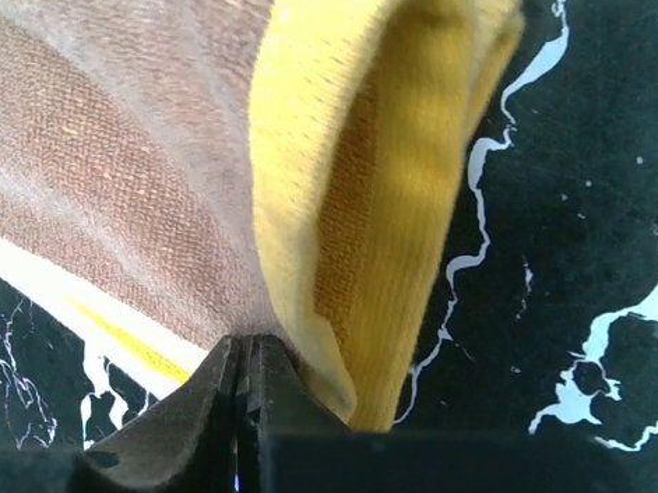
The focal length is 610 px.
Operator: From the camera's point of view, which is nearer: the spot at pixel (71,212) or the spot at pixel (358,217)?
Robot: The spot at pixel (358,217).
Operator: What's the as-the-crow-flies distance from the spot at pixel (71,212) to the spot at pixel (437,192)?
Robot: 9.4 centimeters.
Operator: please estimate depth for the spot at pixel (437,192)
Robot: 11.1 centimeters.
